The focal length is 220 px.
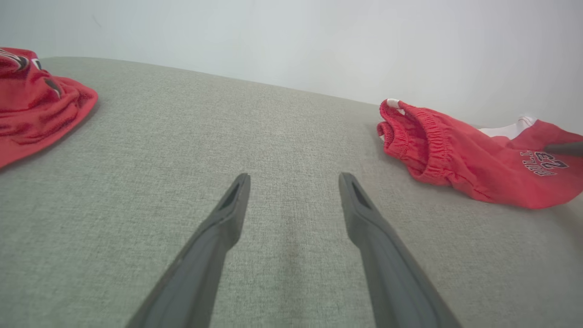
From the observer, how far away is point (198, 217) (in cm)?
16.0

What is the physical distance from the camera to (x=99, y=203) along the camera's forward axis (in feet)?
0.498

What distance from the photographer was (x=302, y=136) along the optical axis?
0.853 ft

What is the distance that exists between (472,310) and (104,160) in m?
0.316

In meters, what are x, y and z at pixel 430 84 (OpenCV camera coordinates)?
(0.389, -0.250, 0.604)

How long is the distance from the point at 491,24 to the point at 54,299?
871 mm

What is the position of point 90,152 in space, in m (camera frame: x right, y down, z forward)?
(-0.172, -0.018, 0.181)

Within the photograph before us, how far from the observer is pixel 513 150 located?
257 mm

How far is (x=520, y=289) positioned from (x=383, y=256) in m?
0.222

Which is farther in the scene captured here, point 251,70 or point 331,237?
point 251,70

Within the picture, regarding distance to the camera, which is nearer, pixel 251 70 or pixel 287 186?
pixel 287 186

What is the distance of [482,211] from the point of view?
0.234 m

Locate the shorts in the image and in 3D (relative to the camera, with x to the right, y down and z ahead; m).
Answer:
[459,155], at (0.183, -0.020, 0.233)

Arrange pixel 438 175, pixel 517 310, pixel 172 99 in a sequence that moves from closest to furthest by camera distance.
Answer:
pixel 517 310
pixel 438 175
pixel 172 99

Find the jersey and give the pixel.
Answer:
(31, 105)

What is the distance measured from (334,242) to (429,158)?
0.145 m

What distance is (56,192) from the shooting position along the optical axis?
15.0 centimetres

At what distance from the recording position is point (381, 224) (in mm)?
75

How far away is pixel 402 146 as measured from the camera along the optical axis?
24.3 cm
